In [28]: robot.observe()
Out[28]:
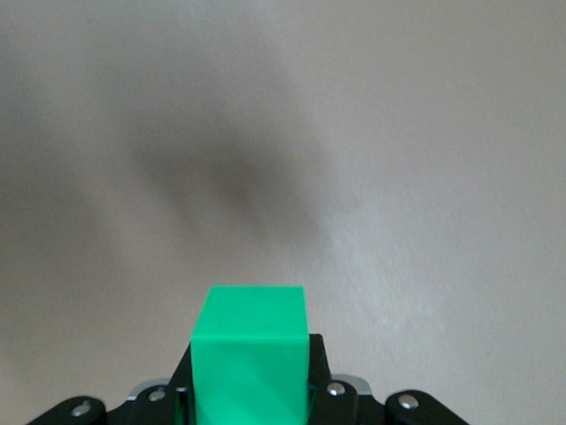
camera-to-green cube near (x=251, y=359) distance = 0.118 m
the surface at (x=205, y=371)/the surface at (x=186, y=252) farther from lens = The surface at (x=186, y=252)
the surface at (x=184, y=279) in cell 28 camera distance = 0.293 m
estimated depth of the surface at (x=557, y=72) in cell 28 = 0.272 m
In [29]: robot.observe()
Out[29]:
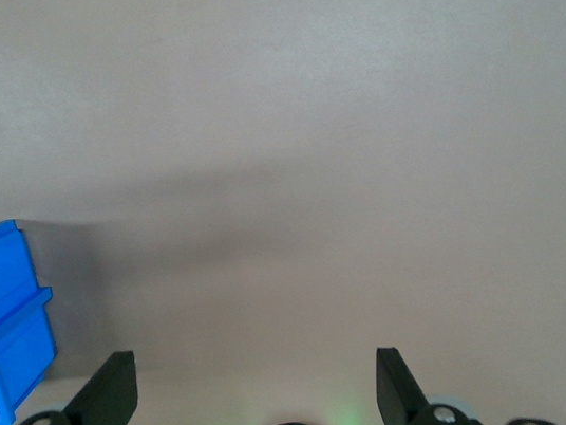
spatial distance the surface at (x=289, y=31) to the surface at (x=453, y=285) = 0.449 m
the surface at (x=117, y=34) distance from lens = 0.546 m
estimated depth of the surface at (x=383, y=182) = 0.594 m
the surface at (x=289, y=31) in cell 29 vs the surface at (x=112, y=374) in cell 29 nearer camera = The surface at (x=112, y=374) in cell 29
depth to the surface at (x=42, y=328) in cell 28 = 0.300 m
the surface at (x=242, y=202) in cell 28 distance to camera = 0.288 m
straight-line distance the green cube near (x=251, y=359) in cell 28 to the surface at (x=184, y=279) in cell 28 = 0.185 m
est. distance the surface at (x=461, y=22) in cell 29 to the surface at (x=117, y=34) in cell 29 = 0.460 m
